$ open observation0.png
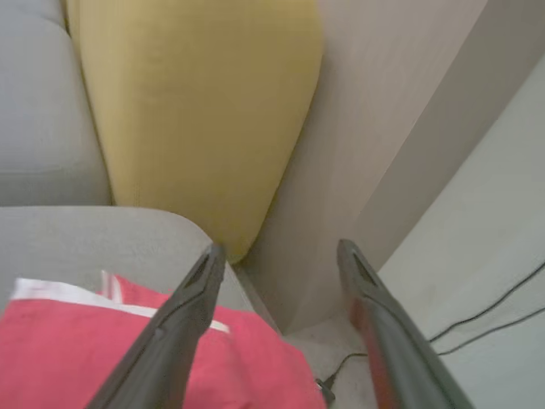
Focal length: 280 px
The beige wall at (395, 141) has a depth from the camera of 40.0 cm.
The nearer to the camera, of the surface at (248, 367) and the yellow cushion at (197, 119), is the surface at (248, 367).
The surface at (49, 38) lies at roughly 85.4 cm from the camera.
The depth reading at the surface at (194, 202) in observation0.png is 51.4 cm.
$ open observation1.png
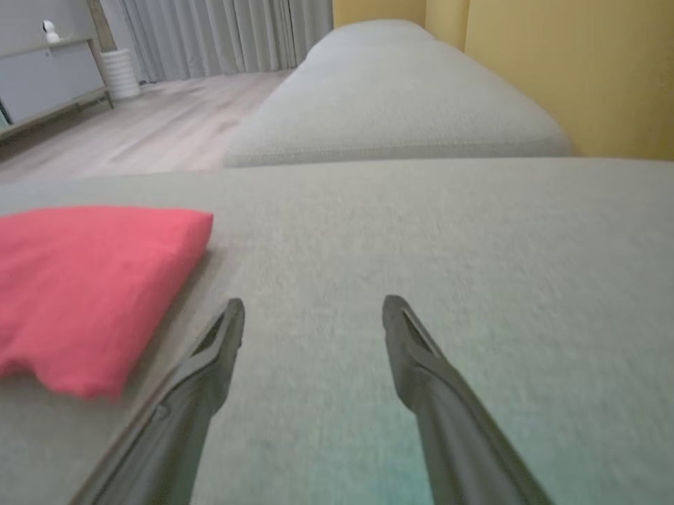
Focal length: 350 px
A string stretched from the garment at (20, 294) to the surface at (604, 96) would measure 68.5 cm.
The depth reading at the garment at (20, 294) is 15.9 cm.
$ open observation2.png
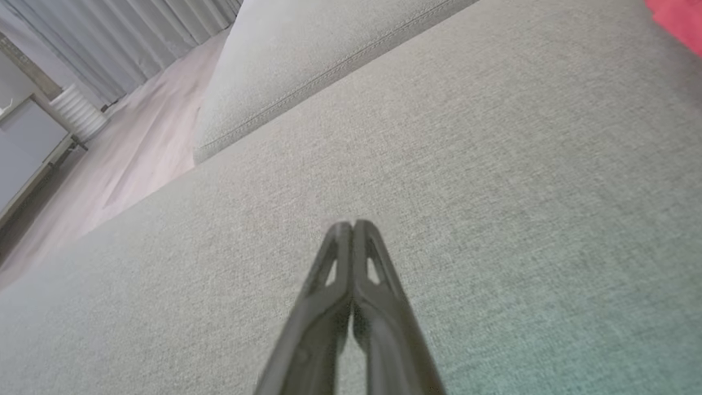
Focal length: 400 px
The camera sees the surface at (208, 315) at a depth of 21.4 cm.
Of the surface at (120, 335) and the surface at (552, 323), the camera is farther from the surface at (120, 335).
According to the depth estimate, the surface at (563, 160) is 17.4 cm from the camera.
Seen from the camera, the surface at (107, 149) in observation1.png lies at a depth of 179.9 cm.
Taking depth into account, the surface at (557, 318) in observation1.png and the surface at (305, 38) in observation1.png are 369.3 cm apart.
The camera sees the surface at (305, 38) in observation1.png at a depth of 326.8 cm.
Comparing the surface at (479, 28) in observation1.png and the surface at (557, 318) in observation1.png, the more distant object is the surface at (479, 28) in observation1.png.
